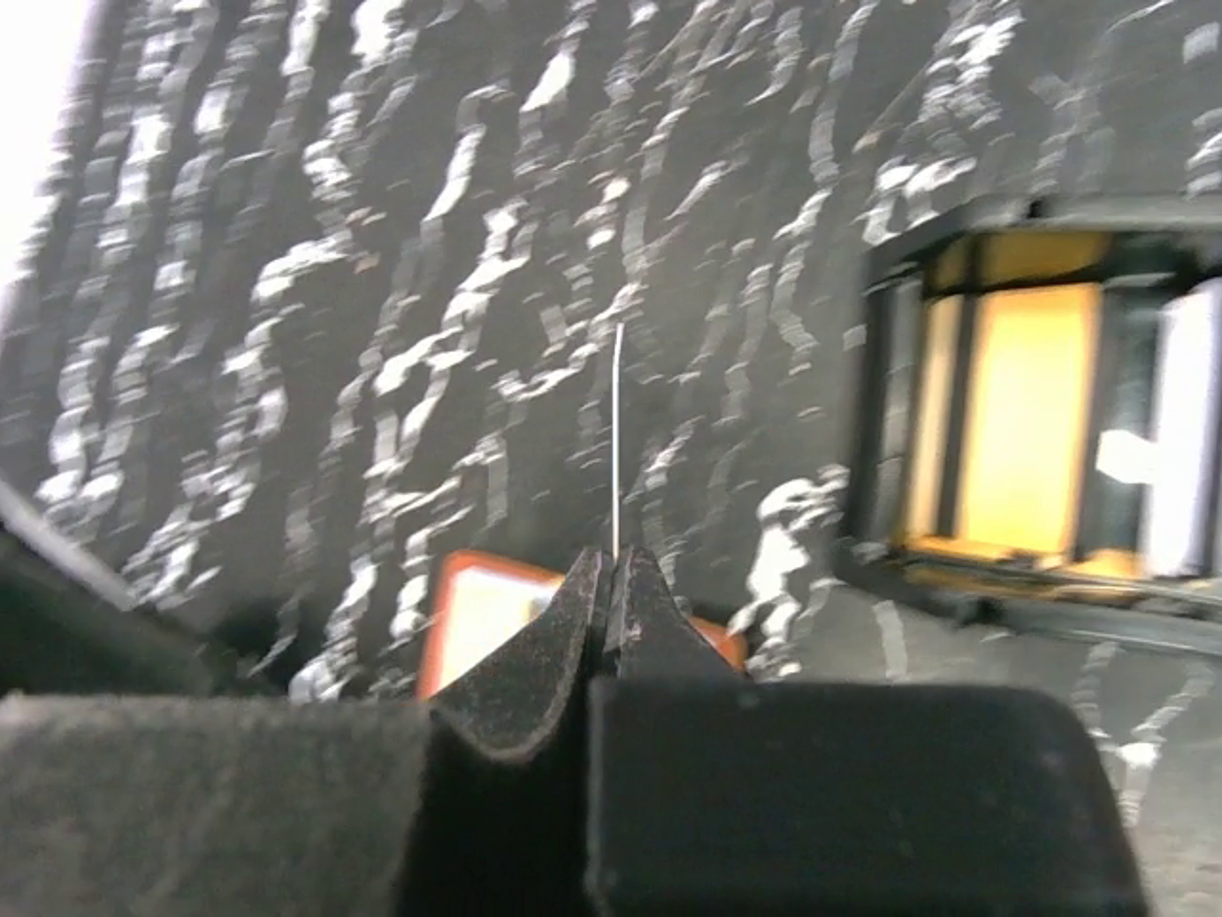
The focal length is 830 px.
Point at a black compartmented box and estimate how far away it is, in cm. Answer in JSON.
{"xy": [1159, 440], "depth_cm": 26.1}
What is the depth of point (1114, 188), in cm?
29.3
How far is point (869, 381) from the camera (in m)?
0.295
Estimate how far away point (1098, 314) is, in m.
0.269
